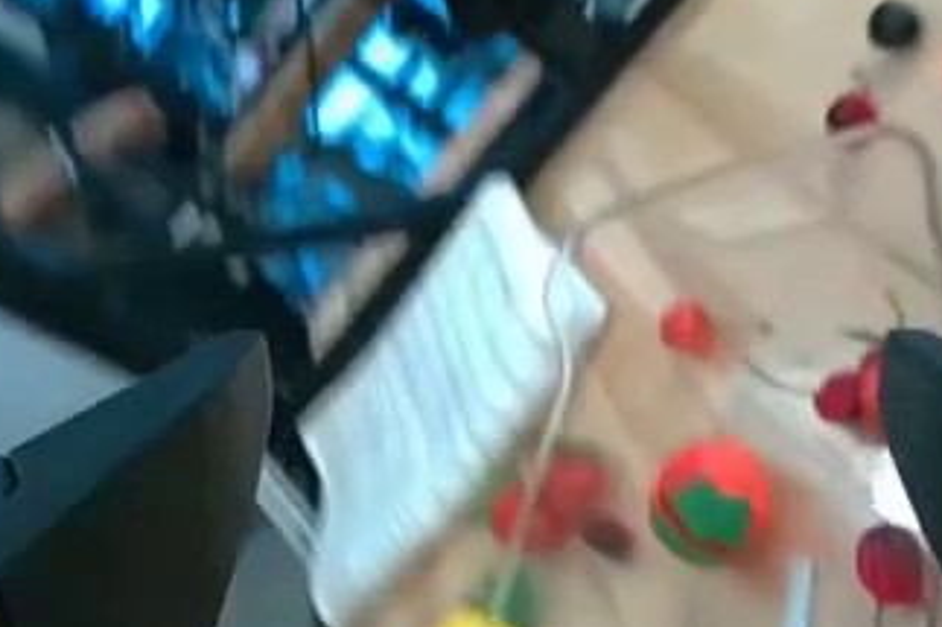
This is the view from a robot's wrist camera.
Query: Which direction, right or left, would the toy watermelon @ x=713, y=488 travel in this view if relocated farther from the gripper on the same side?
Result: right
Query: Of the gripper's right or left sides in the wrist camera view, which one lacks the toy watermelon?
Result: left
